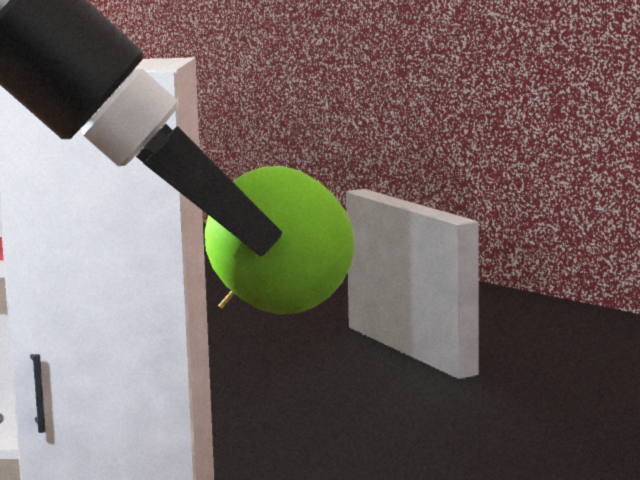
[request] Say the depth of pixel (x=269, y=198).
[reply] Seen from the camera, pixel (x=269, y=198) lies at a depth of 0.67 meters.
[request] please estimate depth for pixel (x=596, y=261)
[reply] Pixel (x=596, y=261) lies at roughly 4.18 meters from the camera.
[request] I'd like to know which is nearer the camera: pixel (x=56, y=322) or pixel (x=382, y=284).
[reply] Between pixel (x=56, y=322) and pixel (x=382, y=284), the one that comes first in depth is pixel (x=56, y=322).
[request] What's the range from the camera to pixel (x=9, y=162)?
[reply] The camera's distance to pixel (x=9, y=162) comes out to 1.99 meters.
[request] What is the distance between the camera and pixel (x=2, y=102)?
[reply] The camera is separated from pixel (x=2, y=102) by 1.97 meters.
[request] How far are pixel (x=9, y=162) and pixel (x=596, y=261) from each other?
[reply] The distance from pixel (x=9, y=162) to pixel (x=596, y=261) is 2.54 meters.
